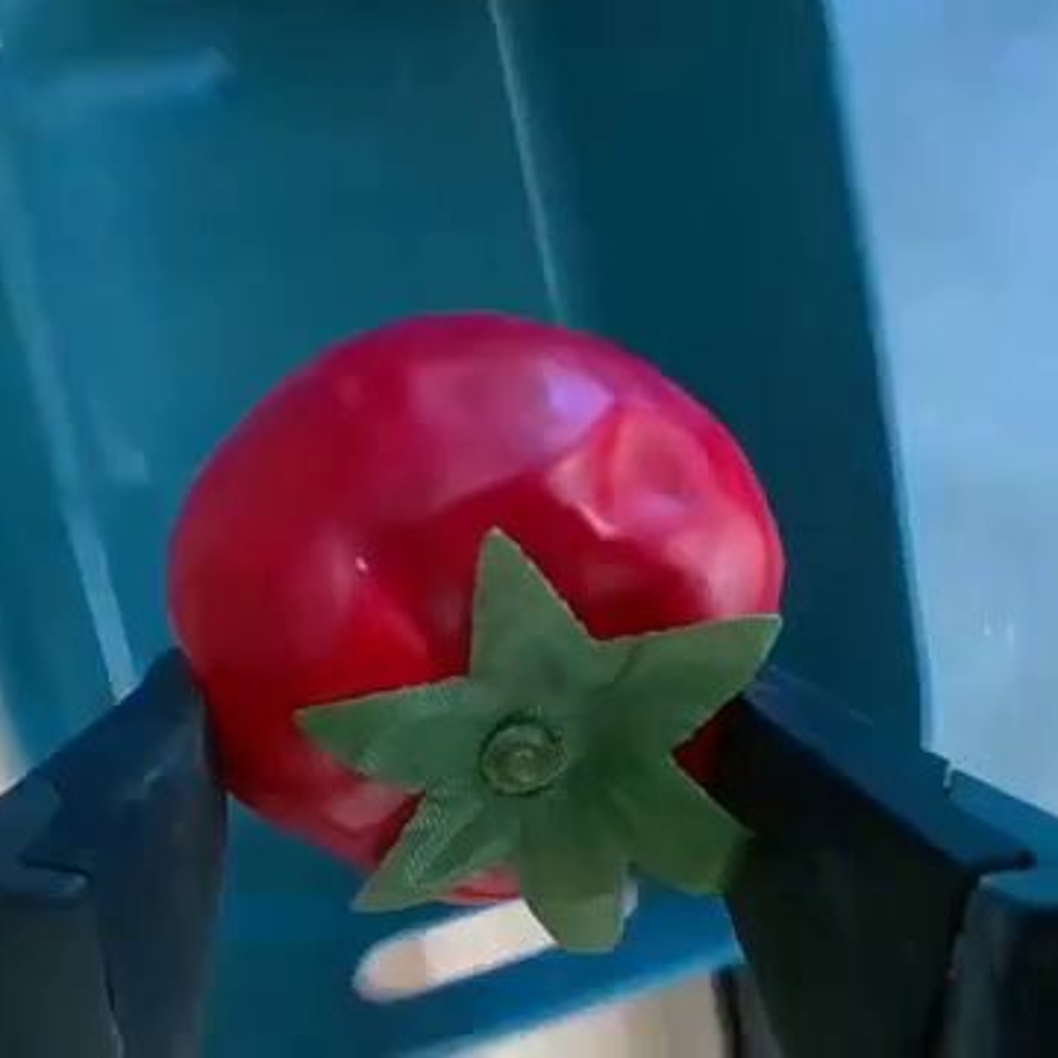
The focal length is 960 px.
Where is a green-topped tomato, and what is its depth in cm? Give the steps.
Location: (480, 556)
Endpoints: (173, 573), (756, 666)
Size in pixels = sqrt((756 - 173)**2 + (666 - 573)**2) = 590 px
True size ~ 5.4 cm
Depth = focal length * true size / size in pixels = 960 * 5.4 / 590 = 8.8 cm
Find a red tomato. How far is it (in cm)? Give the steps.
Location: (474, 421)
Endpoints: (209, 700), (684, 395)
Size in pixels = sqrt((684 - 209)**2 + (700 - 395)**2) = 564 px
True size ~ 5.3 cm
Depth = focal length * true size / size in pixels = 960 * 5.3 / 564 = 9.0 cm
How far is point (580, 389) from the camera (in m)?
0.086
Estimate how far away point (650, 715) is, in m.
0.084
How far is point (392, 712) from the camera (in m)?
0.084
